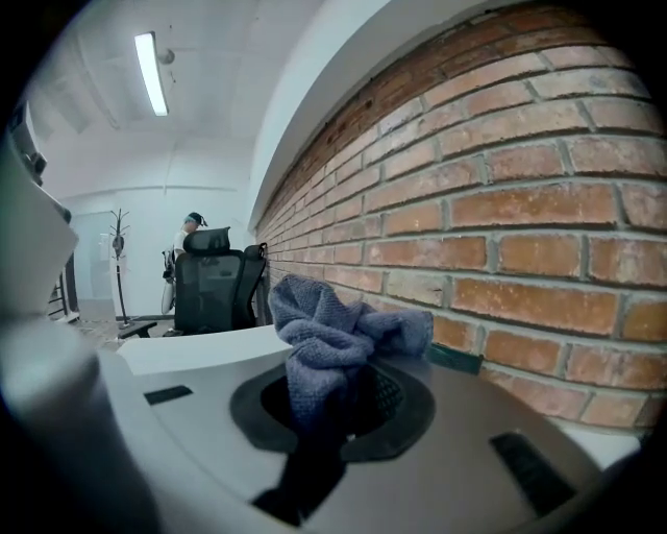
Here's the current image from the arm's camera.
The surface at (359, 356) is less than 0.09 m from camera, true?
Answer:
yes
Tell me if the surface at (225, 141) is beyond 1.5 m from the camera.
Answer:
yes
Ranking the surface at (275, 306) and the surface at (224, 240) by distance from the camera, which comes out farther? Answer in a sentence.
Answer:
The more distant is the surface at (224, 240).
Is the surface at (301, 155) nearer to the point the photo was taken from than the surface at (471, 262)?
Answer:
no
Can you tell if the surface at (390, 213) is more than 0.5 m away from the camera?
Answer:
no
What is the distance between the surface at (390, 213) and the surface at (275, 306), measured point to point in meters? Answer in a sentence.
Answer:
It's about 0.275 m.
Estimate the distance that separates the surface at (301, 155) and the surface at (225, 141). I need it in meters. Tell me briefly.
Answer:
About 3.058 m, straight-line.
